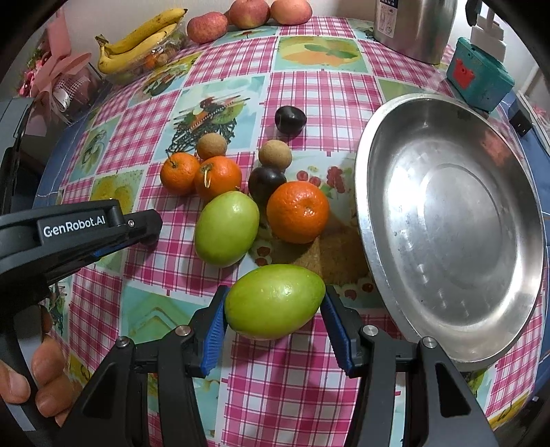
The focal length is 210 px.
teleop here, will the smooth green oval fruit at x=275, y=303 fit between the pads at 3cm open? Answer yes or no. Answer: No
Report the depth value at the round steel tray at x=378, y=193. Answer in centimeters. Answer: 13.5cm
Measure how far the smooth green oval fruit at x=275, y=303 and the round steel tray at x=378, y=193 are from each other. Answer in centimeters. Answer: 10.5cm
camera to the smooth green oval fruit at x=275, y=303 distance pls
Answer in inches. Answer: 3.6in
